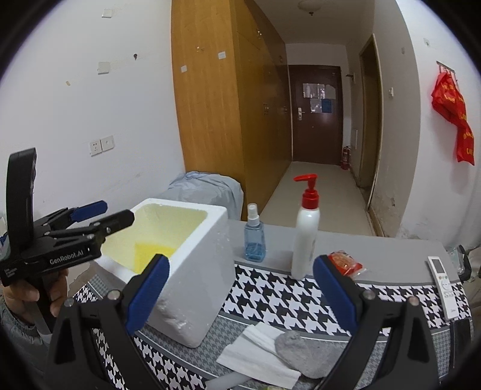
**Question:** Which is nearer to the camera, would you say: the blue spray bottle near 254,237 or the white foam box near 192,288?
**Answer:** It's the white foam box.

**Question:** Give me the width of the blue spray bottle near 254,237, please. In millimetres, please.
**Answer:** It measures about 38 millimetres.

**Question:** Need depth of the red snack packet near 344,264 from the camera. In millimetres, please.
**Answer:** The depth is 296 millimetres.

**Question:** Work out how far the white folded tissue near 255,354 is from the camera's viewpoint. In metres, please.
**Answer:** Depth: 0.184 metres.

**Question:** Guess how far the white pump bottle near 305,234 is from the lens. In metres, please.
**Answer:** Roughly 0.265 metres from the viewpoint.

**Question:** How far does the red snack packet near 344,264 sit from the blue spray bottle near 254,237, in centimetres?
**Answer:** I get 18.5 centimetres.

